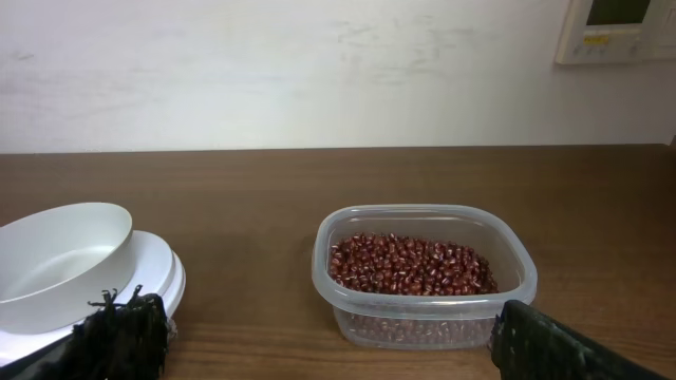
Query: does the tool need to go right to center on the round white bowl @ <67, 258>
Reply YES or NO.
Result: NO
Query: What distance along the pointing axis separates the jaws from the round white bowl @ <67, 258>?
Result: The round white bowl @ <67, 258>: 18.3 cm.
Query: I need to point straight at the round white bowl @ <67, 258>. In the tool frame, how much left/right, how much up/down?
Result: You'd move 24.7 cm left and 11.5 cm down.
